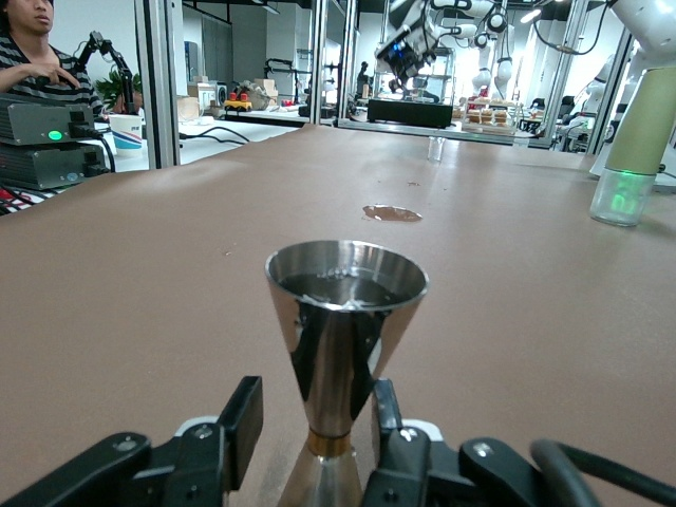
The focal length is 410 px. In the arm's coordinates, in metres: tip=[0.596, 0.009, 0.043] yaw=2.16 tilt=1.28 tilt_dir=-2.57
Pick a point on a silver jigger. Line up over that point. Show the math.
Silver jigger: pixel (345, 296)
Going straight down, the gripper lands at: (315, 412)
Error right in the picture ≈ 0.008 m
Error up in the picture ≈ -0.016 m (measured parallel to the ground, though from here the point appears above the landing spot)
Picture right, in the arm's axes = (cos(yaw), sin(yaw)) = (cos(2.16), sin(2.16)) = (-0.556, 0.831)
Picture up, in the arm's axes = (-sin(yaw), cos(yaw)) = (-0.831, -0.556)
Move = error right × picture right + error up × picture up = 0.008 × (-0.556, 0.831) + (-0.016) × (-0.831, -0.556) = (0.009, 0.016) m
New position = tip + move = (0.596, 0.009) + (0.009, 0.016) = (0.605, 0.025) m
Length of the move = √(0.009² + 0.016²) = 0.018 m
Lined up to begin with (within 0.02 m)? 0.018 < 0.02, so yes
